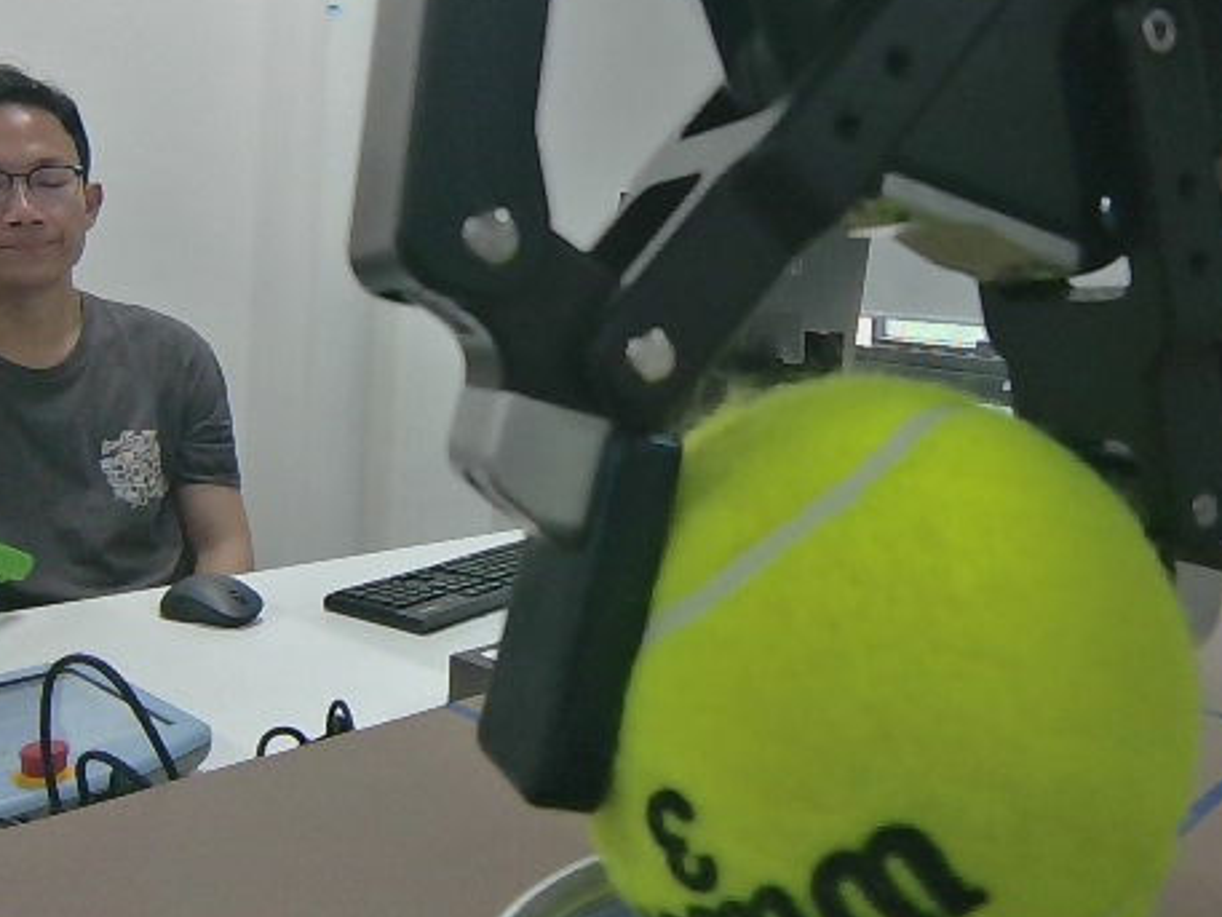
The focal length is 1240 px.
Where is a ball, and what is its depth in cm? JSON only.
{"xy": [894, 709], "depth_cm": 11.6}
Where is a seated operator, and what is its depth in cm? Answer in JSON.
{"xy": [38, 380], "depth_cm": 149.7}
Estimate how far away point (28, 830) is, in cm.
59.1
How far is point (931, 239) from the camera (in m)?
0.155
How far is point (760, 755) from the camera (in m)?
0.119
